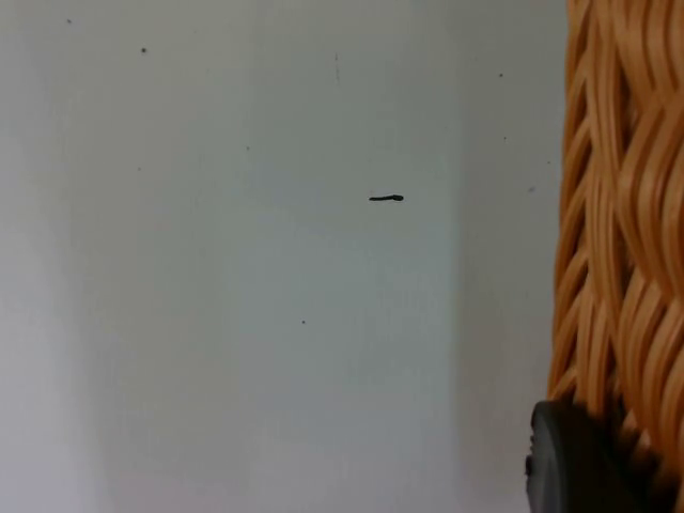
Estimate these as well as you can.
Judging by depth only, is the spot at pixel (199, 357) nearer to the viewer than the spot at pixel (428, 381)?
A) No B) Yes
B)
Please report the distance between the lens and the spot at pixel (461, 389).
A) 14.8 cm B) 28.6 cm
B)
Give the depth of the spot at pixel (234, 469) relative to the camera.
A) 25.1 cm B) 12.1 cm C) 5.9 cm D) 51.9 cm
A)
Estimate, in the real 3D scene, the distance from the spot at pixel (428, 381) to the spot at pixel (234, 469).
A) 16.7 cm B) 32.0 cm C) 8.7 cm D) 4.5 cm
C)
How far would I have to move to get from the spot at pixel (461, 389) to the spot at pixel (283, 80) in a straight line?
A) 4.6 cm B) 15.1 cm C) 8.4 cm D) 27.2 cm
B)
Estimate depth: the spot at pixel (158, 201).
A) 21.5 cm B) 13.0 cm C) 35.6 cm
A)
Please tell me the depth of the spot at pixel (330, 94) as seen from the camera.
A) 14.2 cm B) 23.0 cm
B)
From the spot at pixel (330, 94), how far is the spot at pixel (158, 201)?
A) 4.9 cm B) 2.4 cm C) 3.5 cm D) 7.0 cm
D)
